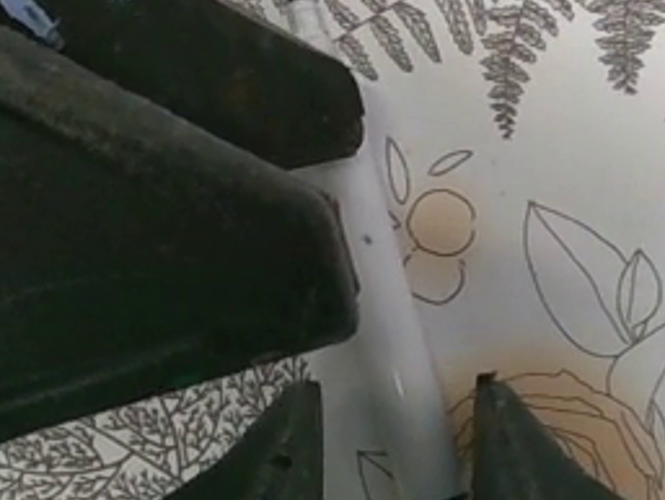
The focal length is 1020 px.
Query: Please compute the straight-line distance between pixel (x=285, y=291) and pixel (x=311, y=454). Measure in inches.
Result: 2.1
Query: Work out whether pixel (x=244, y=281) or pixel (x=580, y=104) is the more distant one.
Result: pixel (x=580, y=104)
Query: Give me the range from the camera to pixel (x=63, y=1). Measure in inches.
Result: 5.5
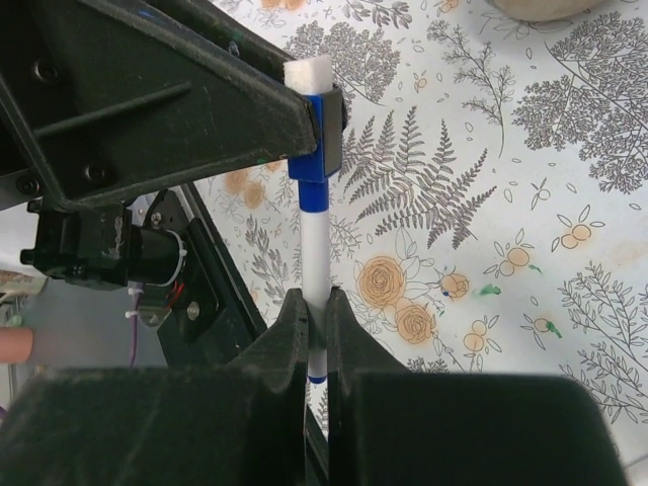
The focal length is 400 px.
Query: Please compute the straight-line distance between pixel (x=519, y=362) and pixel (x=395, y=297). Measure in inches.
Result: 3.6
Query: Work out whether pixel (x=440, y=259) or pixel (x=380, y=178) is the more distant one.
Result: pixel (x=380, y=178)
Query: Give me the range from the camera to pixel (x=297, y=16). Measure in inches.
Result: 16.5
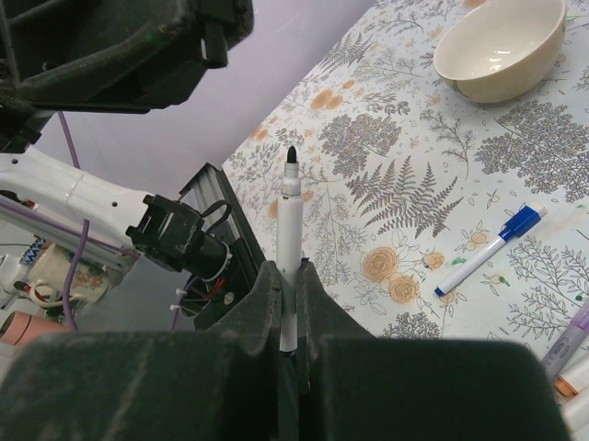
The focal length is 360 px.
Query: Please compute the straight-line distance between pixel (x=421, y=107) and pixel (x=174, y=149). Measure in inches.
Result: 19.8
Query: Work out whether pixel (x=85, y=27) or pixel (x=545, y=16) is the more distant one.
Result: pixel (x=545, y=16)
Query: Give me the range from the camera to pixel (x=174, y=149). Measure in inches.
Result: 29.4
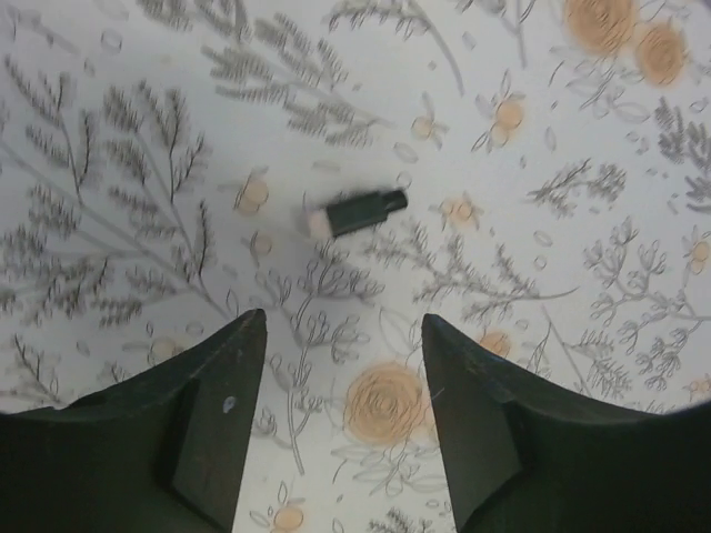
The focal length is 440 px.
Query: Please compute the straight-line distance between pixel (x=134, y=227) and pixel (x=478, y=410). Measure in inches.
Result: 5.2
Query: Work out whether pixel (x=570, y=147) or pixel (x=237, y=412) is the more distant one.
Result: pixel (x=570, y=147)
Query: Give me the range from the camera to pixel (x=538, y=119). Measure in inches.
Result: 7.6
